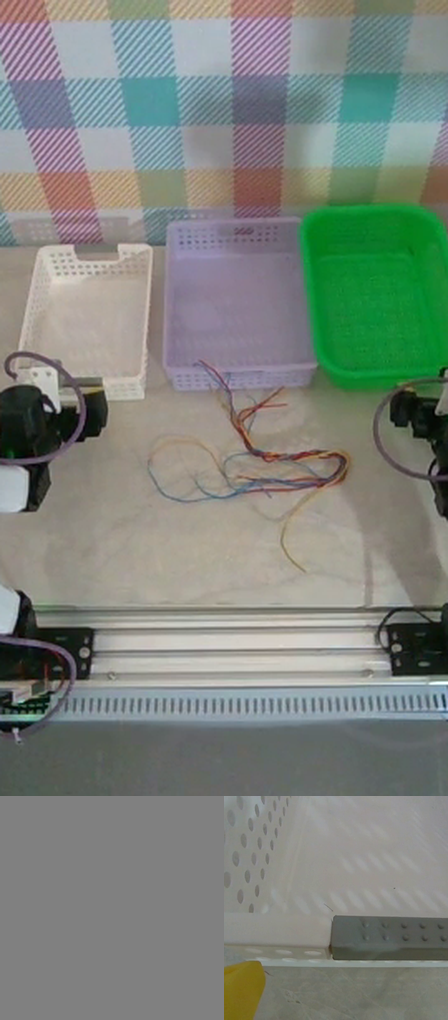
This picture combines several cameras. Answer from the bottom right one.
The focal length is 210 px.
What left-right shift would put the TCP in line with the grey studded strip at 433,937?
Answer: 2.1 cm right
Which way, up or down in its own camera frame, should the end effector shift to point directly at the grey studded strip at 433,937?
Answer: up
